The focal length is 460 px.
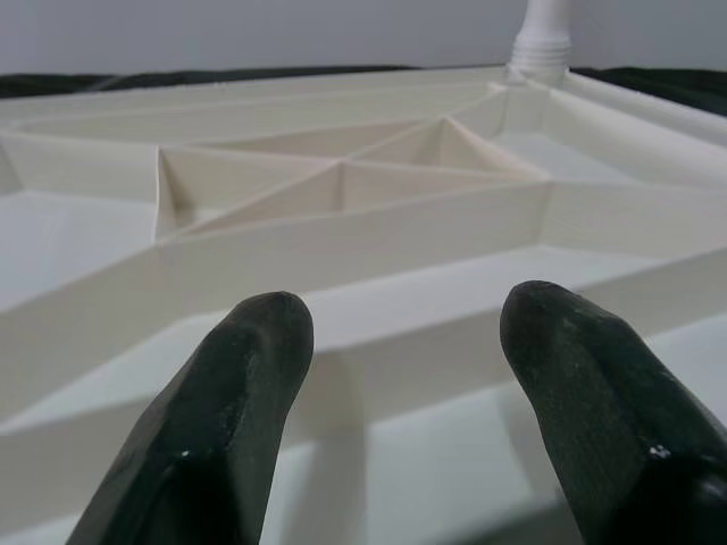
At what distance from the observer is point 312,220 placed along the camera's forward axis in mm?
177

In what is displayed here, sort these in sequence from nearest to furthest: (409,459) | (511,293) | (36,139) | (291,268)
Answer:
(511,293)
(409,459)
(291,268)
(36,139)

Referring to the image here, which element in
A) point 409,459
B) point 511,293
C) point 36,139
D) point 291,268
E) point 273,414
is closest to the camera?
point 273,414

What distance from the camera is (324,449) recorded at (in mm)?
133

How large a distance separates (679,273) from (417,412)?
10.4 centimetres

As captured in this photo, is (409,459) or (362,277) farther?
(362,277)

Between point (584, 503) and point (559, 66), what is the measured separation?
42.0 cm

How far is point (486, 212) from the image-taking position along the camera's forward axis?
0.207m

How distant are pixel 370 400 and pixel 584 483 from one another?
76mm

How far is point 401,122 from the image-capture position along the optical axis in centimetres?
29.7

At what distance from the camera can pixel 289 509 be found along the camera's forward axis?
117mm

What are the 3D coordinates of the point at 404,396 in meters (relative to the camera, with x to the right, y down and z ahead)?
(0.011, 0.039, 0.141)

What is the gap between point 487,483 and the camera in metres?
0.121

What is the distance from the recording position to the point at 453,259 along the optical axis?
0.212m

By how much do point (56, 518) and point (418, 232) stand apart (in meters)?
0.153

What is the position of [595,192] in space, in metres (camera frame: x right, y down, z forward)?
(0.104, -0.036, 0.211)

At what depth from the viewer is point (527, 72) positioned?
40.8 centimetres

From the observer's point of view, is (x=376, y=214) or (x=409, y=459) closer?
(x=409, y=459)

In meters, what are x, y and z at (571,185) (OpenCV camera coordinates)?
(0.093, -0.039, 0.211)

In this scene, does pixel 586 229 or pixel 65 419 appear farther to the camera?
pixel 586 229

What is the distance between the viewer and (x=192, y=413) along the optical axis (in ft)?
0.193

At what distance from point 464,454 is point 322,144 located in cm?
21.1

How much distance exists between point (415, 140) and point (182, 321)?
0.176m
